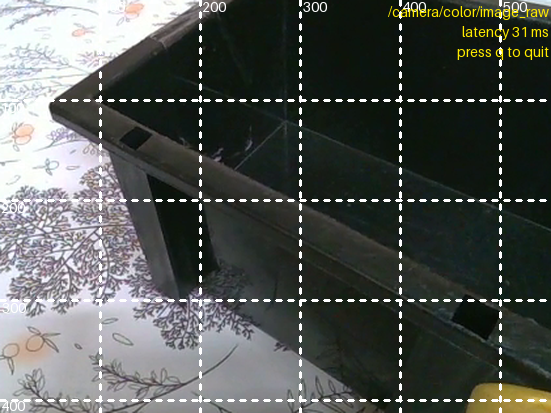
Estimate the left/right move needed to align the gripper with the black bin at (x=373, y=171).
It comes to 7.0 centimeters to the right.
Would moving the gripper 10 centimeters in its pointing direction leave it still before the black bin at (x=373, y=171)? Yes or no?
Yes.
